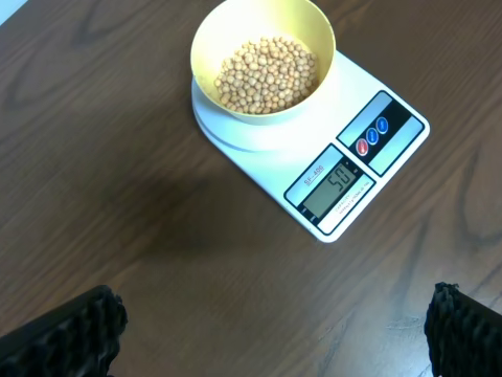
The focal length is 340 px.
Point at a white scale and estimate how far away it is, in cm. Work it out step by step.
Location: (322, 158)
Opposite edges: (250, 176), (352, 62)
Size in the image = √((352 − 250)² + (176 − 62)²) = 153 px
True size ≈ 15.1 cm
Depth = focal length × true size ÷ size in the image = 340 × 15.1 ÷ 153 = 33.6 cm
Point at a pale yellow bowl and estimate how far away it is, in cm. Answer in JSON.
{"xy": [244, 20], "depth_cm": 30.8}
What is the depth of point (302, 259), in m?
0.312
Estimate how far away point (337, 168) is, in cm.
31.2
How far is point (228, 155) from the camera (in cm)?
32.2
